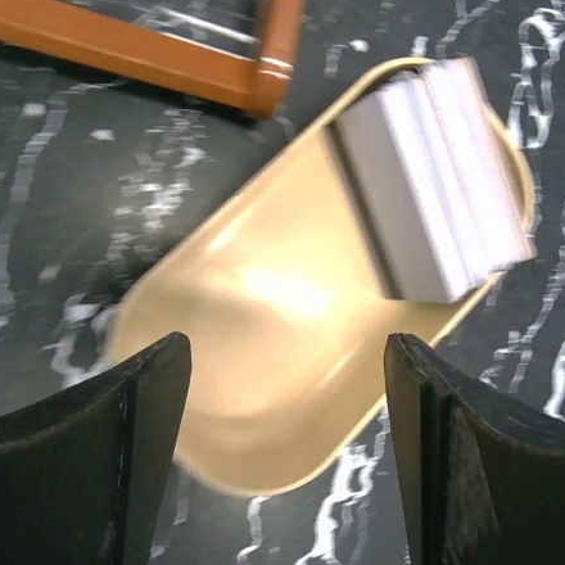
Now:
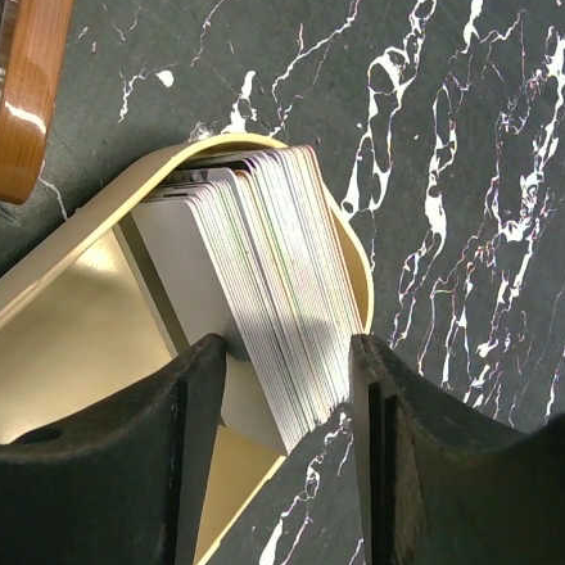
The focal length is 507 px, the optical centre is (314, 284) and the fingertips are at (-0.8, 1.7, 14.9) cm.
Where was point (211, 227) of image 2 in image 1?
[394, 111]
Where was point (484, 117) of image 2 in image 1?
out of view
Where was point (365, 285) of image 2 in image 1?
[523, 186]
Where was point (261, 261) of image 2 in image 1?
[433, 139]
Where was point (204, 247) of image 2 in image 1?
[391, 124]
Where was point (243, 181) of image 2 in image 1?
[418, 81]
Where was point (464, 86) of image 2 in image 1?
out of view
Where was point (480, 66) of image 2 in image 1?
out of view
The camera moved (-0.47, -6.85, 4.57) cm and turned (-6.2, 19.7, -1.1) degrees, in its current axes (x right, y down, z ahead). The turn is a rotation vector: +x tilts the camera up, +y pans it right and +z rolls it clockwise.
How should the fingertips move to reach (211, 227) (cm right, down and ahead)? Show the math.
In image 1: (394, 111)
Lens distortion: small
Without the rotation = (394, 111) rotated by (6.2, -19.7, 1.1) degrees = (221, 46)
Parallax in y = 46 - 227 = -181 px
Pixels from centre = 46 - 284 = -238 px
Depth = (focal length · move down - pixels from centre · move ahead) / parallax = (507 · (-6.85) - (-238) · 4.57) / (-181) = (-3472.95 - (-1087.66)) / (-181) = -2385.29 / (-181) = 13.2 cm
Right of the camera = (x - centre x) · depth / focal length = (211 - 314) · 13.2 / 507 = -2.7 cm
Down from the camera = (y - centre y) · depth / focal length = (227 - 284) · 13.2 / 507 = -1.5 cm
From the fingertips = (right, down, depth) - fingertips = (-2.7, -1.5, 13.2) - (-0.8, 1.7, 14.9) = (-1.9, -3.2, -1.7) cm
Would the fingertips close on that exact spot? no
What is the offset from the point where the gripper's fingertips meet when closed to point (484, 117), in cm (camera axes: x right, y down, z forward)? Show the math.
In image 1: out of view, so can't triangulate
Depth by eye ≈ 28.9 cm
Right of the camera = (x - centre x) · depth / focal length = (484 - 314) · 28.9 / 507 = 9.7 cm
Down from the camera = (y - centre y) · depth / focal length = (117 - 284) · 28.9 / 507 = -9.5 cm
From the fingertips = (right, down, depth) - fingertips = (9.7, -9.5, 28.9) - (-0.8, 1.7, 14.9) = (10.5, -11.2, 14.0) cm
Would the fingertips close on that exact spot? no
